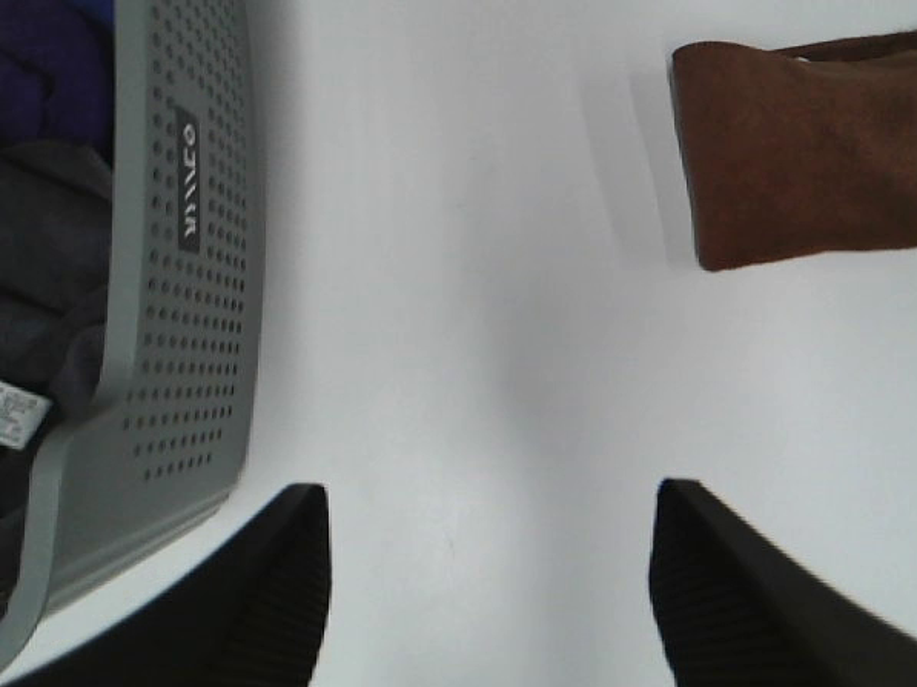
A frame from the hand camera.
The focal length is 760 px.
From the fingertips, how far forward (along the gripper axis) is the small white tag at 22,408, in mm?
241mm
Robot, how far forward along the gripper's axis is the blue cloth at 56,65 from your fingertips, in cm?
30cm
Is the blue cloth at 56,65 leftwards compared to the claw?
yep
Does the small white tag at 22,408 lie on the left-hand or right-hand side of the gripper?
left
